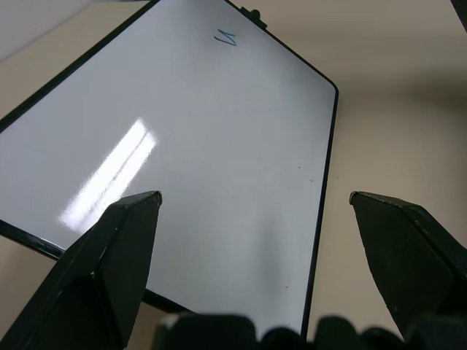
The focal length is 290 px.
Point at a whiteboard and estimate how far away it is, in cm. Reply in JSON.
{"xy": [193, 109], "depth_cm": 21.6}
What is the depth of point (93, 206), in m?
0.152
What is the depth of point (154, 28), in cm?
22.4
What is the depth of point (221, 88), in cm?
24.1
